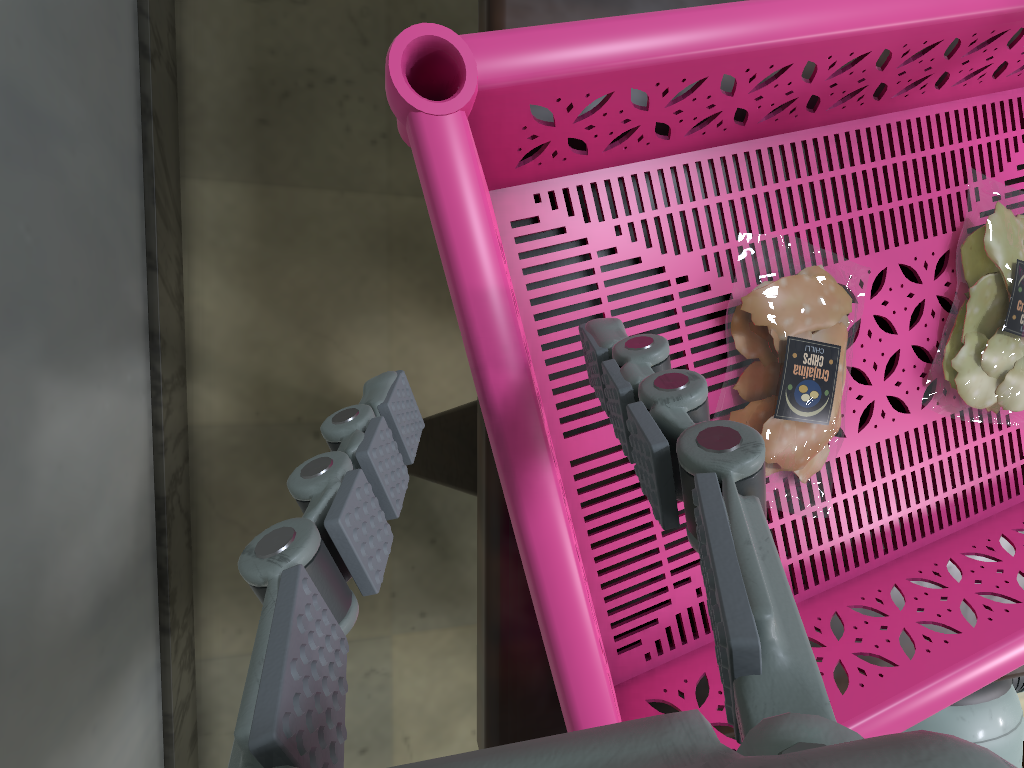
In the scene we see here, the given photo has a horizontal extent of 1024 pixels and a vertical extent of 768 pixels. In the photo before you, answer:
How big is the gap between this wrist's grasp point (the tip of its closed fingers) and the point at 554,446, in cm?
8.7

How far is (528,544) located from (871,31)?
240mm

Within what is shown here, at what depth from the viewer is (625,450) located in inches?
4.95

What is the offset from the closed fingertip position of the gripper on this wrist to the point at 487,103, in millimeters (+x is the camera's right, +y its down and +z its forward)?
(-5, -100, 19)

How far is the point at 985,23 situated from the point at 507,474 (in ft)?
0.932

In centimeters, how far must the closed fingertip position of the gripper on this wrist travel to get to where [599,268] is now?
11.0

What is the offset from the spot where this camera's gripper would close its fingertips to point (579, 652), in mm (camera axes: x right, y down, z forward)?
(28, 92, 30)

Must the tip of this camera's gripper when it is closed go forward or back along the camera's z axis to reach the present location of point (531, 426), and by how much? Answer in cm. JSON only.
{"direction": "forward", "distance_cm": 2.1}

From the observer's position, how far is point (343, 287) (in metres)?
0.926

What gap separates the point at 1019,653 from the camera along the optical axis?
0.775 feet

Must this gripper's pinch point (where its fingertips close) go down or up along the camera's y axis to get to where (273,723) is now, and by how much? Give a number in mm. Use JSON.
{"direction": "down", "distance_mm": 38}

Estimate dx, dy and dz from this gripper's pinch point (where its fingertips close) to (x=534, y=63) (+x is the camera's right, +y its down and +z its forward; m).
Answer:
(0.011, -0.111, 0.014)

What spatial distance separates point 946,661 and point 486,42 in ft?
1.069

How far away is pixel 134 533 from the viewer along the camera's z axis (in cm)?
71.9

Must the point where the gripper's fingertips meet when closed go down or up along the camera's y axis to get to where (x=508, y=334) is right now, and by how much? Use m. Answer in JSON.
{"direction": "up", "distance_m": 0.022}

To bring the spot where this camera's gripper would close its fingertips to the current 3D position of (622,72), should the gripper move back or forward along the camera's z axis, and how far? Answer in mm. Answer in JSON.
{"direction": "forward", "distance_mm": 25}

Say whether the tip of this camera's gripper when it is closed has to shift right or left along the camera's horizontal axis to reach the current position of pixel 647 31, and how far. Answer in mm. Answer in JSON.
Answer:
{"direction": "right", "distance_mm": 51}

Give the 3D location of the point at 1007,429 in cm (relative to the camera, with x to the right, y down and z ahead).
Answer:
(29.9, 2.7, 30.1)

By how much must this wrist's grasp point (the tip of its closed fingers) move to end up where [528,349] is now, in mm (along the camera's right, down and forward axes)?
(11, -21, 70)

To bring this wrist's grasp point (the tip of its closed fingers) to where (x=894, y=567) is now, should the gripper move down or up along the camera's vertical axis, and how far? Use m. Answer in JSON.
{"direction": "down", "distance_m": 0.098}
